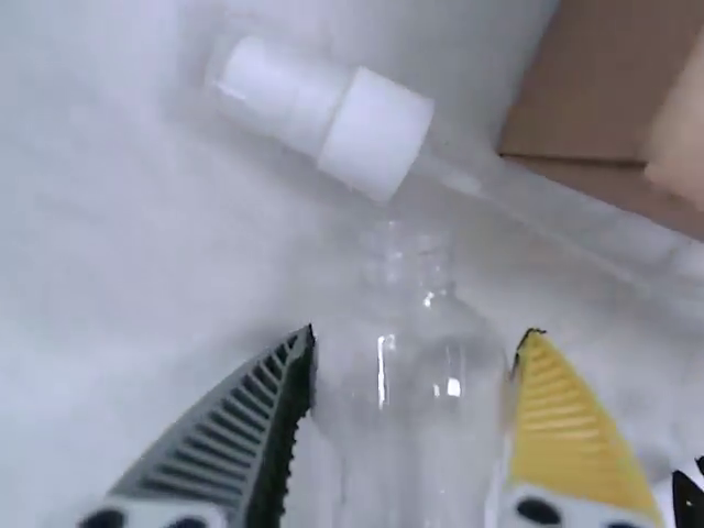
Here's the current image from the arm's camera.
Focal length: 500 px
How far does the thin tube @ x=528, y=212 lie from the point of view of this shot?
a: 239 millimetres b: 133 millimetres
b
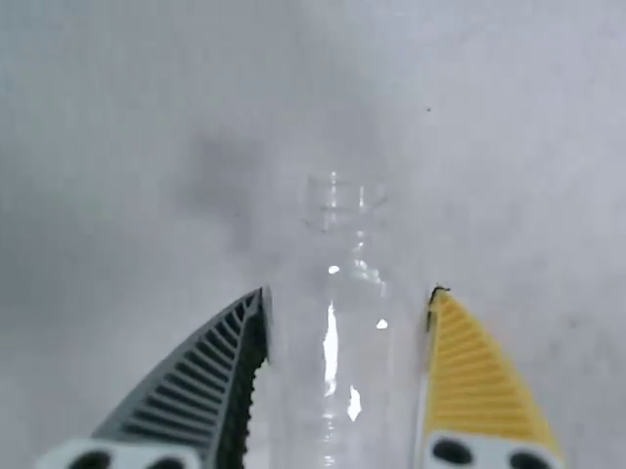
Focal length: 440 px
How far does the point at x=446, y=123 lie from the point of view of this shot?
a: 139 millimetres b: 74 millimetres
a
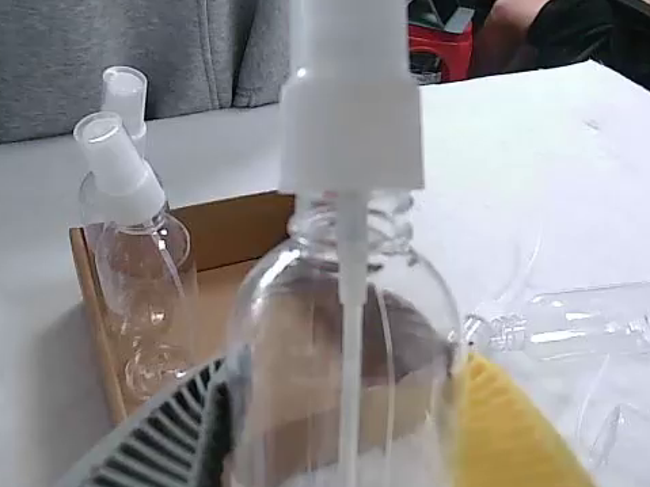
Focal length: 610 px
How far does the uncapped bottle @ x=588, y=322 lie from the point of view of this shot?
a: 384 millimetres b: 602 millimetres
a
